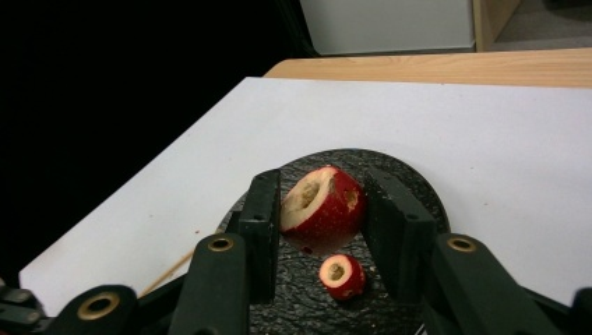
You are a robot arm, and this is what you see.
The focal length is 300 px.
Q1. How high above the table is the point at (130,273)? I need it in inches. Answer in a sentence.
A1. The point at (130,273) is 0.0 inches above the table.

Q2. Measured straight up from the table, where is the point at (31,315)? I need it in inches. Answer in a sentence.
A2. Relative to the table, the height of the point at (31,315) is 3.9 inches.

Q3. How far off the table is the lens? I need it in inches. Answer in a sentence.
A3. The lens's height over the table is 8.5 inches.

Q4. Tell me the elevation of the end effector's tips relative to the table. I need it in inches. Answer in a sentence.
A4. The fingertips are 5.5 inches off the table.

